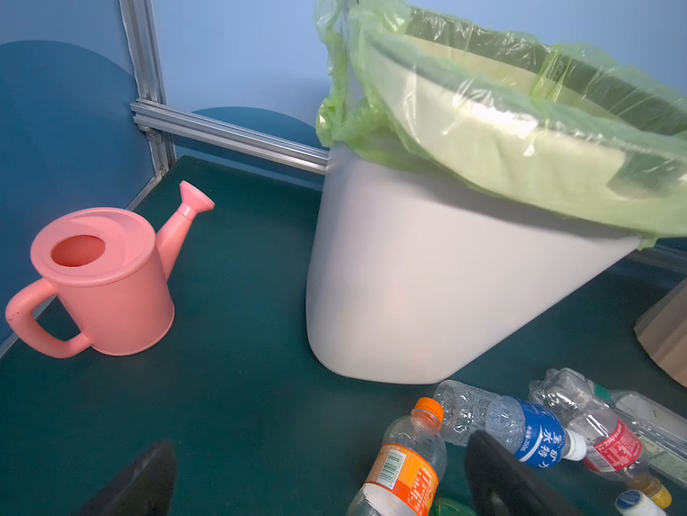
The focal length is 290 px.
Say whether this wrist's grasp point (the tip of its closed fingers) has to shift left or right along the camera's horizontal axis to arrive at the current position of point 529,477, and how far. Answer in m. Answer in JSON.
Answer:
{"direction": "right", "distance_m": 0.056}

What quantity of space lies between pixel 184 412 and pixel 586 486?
473 millimetres

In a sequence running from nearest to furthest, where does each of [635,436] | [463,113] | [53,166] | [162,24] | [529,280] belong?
[463,113] → [529,280] → [53,166] → [635,436] → [162,24]

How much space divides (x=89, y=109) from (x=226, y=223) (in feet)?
0.731

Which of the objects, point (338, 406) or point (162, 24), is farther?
point (162, 24)

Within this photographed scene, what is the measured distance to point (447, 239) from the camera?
7.48 inches

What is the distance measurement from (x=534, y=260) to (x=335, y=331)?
0.171m

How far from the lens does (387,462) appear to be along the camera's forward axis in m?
0.251

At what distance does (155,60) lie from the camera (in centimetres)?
46.5

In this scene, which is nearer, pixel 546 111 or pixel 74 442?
pixel 546 111

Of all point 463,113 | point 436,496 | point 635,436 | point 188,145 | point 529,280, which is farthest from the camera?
point 188,145

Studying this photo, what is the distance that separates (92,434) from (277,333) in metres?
0.201

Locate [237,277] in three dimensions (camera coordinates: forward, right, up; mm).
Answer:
(397, -153, -28)

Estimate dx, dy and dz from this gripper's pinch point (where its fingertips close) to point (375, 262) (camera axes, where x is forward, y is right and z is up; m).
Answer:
(0.124, 0.032, 0.054)

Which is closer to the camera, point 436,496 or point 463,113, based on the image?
point 463,113

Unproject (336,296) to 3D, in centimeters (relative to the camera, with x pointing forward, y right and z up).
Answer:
(26.3, -0.8, -3.5)

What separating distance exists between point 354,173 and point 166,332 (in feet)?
0.912

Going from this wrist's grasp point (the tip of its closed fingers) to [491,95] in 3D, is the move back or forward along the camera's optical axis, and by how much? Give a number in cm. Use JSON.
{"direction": "forward", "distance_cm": 3.8}

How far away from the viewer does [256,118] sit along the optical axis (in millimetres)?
524

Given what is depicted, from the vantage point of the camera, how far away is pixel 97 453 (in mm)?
224

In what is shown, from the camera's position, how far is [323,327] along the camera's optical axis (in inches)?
11.93

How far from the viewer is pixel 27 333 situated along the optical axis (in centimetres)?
20.9

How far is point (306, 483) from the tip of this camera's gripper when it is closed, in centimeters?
22.6

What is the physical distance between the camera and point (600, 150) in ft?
0.439

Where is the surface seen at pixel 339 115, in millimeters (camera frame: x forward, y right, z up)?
(209, -4, 91)

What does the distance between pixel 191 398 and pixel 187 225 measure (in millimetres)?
176

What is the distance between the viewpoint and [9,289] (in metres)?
0.290
